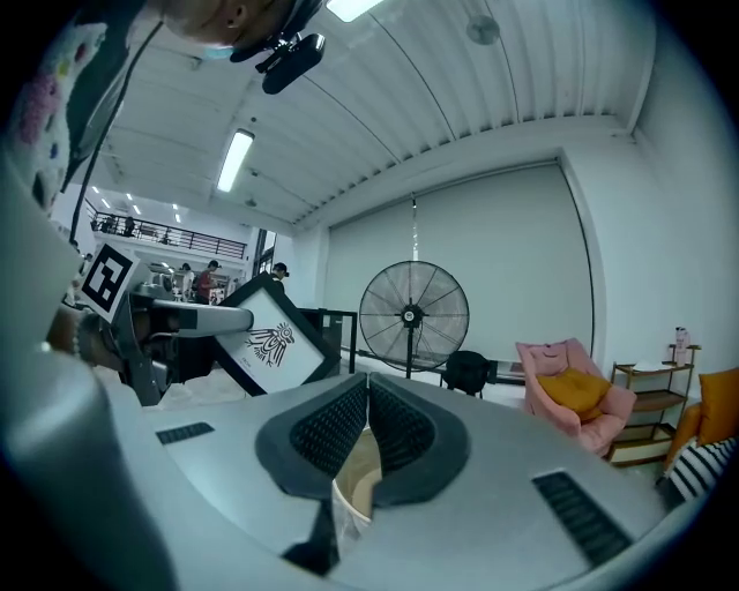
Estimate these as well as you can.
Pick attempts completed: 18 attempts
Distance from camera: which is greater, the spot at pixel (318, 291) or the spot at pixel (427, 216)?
The spot at pixel (318, 291).
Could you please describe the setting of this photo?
It is a bright indoor space with white walls, a ribbed white ceiling and people working in the background.
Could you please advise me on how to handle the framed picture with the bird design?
Hold it firmly by the edges of its dark frame and avoid pressing on the front.
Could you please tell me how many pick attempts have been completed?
18 attempts
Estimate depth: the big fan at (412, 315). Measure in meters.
About 1.20 metres.
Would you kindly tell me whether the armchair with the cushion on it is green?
No, the armchair is pink.
